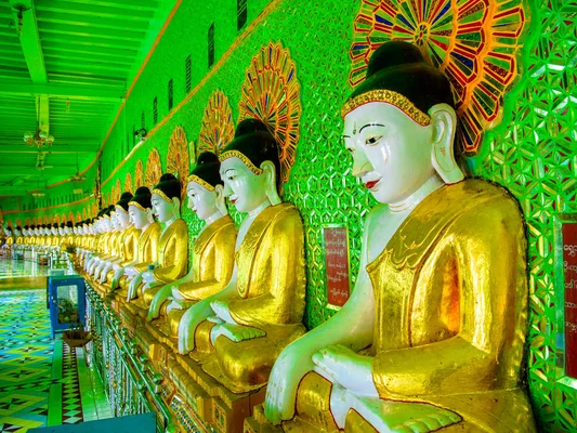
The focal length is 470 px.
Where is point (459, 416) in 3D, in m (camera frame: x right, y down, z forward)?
(0.42, 0.49, 1.13)

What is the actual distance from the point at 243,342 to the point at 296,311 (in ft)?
1.33

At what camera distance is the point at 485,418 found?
1.13 m

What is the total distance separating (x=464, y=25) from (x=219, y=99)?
8.56ft

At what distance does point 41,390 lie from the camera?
508 centimetres

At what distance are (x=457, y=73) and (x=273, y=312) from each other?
4.44ft

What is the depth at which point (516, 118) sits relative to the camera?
1379 millimetres

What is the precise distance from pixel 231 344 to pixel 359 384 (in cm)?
93

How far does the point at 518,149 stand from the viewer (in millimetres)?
1377

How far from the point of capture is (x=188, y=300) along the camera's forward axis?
2.98 meters

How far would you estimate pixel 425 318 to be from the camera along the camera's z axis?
1372 millimetres

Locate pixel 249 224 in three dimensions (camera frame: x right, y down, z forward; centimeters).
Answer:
(-23, 5, 272)

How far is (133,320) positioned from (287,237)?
1.93 metres

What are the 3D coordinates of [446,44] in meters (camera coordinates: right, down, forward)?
(0.55, -0.60, 1.62)

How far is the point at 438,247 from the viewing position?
1.35 metres

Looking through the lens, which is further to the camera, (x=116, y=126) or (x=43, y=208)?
(x=43, y=208)

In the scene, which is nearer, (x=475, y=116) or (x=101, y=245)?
(x=475, y=116)

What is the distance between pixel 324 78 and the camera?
2354mm

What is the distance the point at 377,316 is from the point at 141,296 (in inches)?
118

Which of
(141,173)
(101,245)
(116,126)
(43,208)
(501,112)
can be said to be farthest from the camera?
(43,208)

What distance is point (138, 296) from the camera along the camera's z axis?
417 centimetres

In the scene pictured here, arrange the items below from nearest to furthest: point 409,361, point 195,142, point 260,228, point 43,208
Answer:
point 409,361 → point 260,228 → point 195,142 → point 43,208

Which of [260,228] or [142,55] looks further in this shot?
[142,55]
